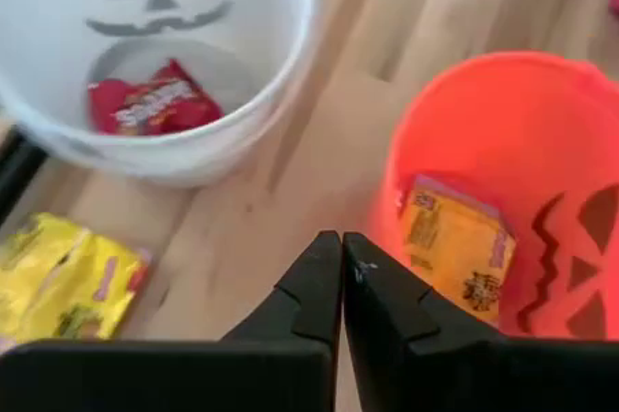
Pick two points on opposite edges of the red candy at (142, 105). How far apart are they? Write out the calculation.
Real size ≈ 6.9 cm
Opposite edges: (91, 121), (201, 87)
Size in the image = √((201 - 91)² + (121 - 87)²) = 115 px
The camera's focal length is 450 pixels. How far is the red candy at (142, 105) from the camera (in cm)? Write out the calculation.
Distance = focal length × real size / size in the image = 450 × 6.9 / 115 = 27.0 cm
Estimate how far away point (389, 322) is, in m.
0.067
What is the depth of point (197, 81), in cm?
29.5
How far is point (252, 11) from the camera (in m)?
0.263
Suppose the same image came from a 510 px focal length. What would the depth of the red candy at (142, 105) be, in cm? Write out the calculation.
Distance = focal length × real size / size in the image = 510 × 6.9 / 115 = 30.6 cm
